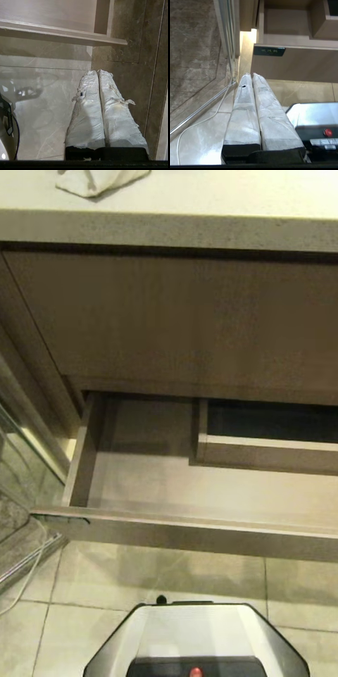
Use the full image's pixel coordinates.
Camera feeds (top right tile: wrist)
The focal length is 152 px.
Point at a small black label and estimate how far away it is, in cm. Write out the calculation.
Position in the image: (269, 51)
Edge pixels: (253, 50), (284, 52)
Size in pixels = √((284 − 253)² + (52 − 50)²) = 31 px
Physical size ≈ 8.8 cm
Distance = focal length × physical size ÷ size in pixels = 152 × 8.8 ÷ 31 = 43.1 cm
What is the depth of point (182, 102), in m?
0.729
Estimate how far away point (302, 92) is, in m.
0.763
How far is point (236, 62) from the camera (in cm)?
80.3
